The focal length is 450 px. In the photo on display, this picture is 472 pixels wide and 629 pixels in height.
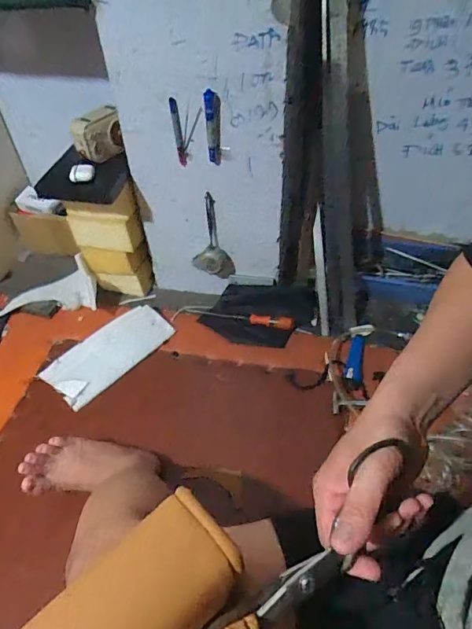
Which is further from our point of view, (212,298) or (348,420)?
(212,298)

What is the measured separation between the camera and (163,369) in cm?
102.2

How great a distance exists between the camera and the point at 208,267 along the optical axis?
43.51 inches

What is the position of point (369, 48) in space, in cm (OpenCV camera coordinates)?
(30.6, -61.0, 104.2)

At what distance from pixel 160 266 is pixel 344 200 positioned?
504 millimetres

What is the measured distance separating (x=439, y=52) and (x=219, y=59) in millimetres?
553

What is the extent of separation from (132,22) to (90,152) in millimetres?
268

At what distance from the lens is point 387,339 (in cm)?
108.4

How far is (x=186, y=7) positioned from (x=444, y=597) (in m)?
0.857

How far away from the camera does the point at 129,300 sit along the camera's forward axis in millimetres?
1189

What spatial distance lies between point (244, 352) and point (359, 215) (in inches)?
19.38

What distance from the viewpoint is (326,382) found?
0.989 m

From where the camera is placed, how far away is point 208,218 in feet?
3.357

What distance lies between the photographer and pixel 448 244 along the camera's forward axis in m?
1.248

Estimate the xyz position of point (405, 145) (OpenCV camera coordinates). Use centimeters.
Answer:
(41.4, -41.2, 111.0)

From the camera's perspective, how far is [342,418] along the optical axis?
36.01 inches

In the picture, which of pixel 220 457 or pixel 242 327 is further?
pixel 242 327

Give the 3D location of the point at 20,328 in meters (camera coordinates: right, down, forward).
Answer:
(-0.532, 0.034, 1.121)

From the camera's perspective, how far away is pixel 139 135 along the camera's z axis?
897 mm

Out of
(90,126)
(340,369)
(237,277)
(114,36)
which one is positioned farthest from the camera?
(237,277)

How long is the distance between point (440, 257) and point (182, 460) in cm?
87.4

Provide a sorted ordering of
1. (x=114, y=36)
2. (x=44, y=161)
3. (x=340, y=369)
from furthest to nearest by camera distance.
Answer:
(x=44, y=161) > (x=340, y=369) > (x=114, y=36)

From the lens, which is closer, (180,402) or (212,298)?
(180,402)
